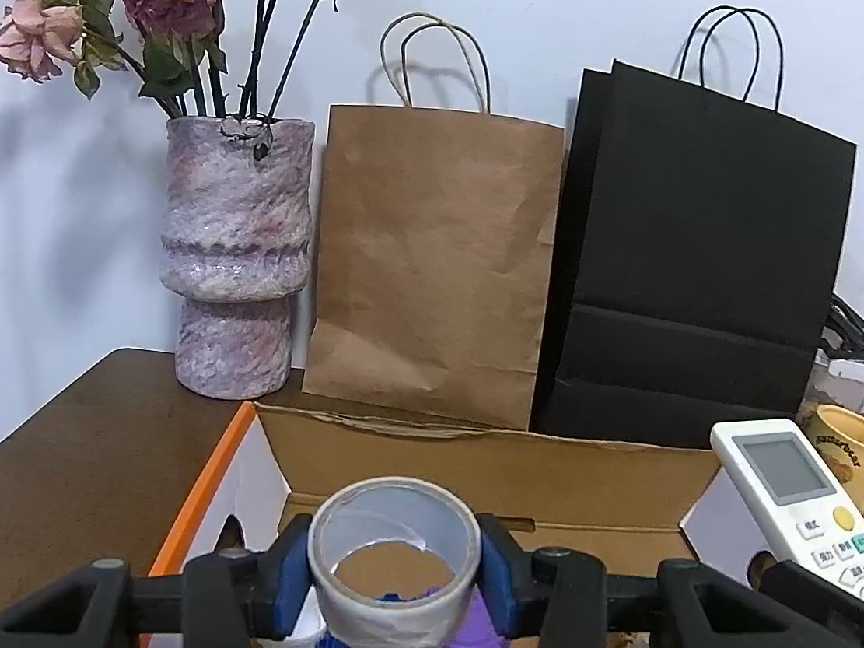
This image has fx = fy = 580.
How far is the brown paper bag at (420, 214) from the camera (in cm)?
50.6
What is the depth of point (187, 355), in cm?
48.9
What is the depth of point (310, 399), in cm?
51.4
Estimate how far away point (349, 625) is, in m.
0.13
